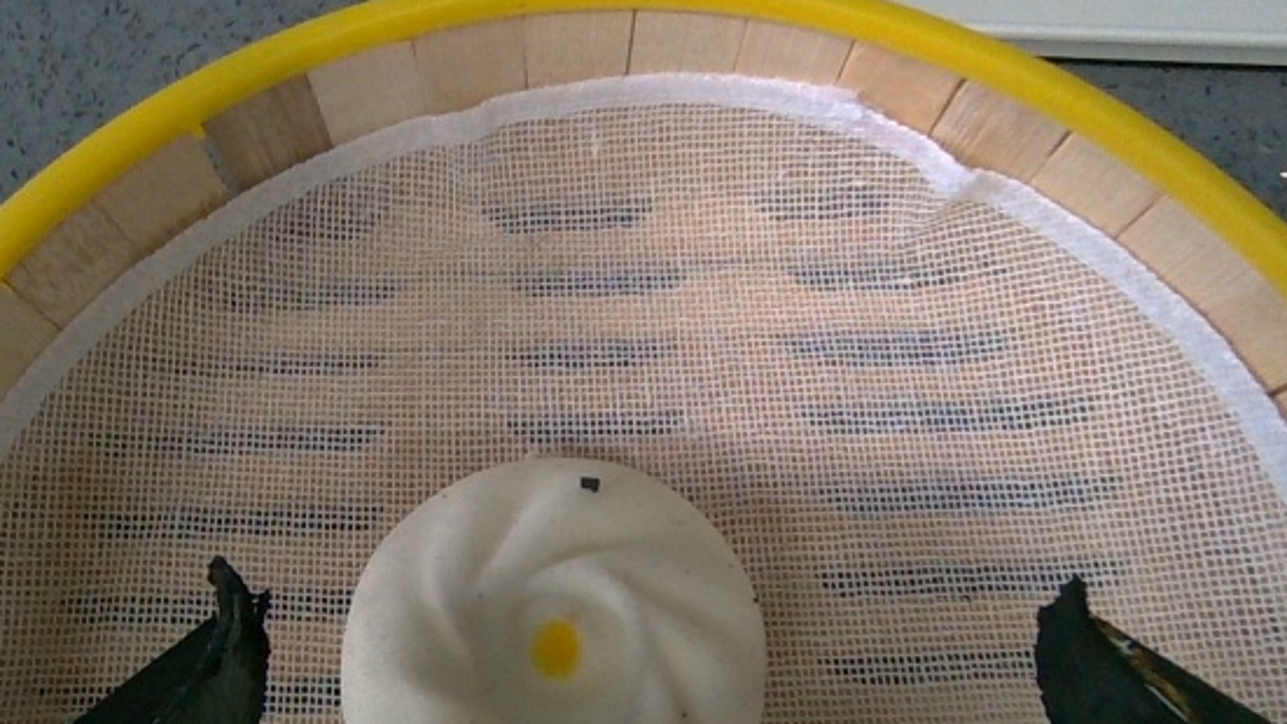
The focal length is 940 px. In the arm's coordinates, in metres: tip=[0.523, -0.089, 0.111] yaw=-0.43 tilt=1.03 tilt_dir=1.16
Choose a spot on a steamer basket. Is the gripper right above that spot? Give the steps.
Steamer basket: pixel (442, 50)
Going straight down, the gripper lands at: (634, 652)
Gap right in the image ≈ -0.027 m
Gap up in the image ≈ 0.089 m
Image right, in the arm's axes = (cos(yaw), sin(yaw)) = (cos(-0.43), sin(-0.43)) = (0.909, -0.417)
Image up, in the arm's axes = (-sin(yaw), cos(yaw)) = (0.417, 0.909)
Move = gap right × image right + gap up × image up = -0.027 × (0.909, -0.417) + 0.089 × (0.417, 0.909) = (0.013, 0.092) m
Target = tip + move = (0.523, -0.089) + (0.013, 0.092) = (0.536, 0.003) m
Distance to move = √(0.013² + 0.092²) = 0.093 m
Lined up (within 0.02 m)? 0.093 ≥ 0.02, so no
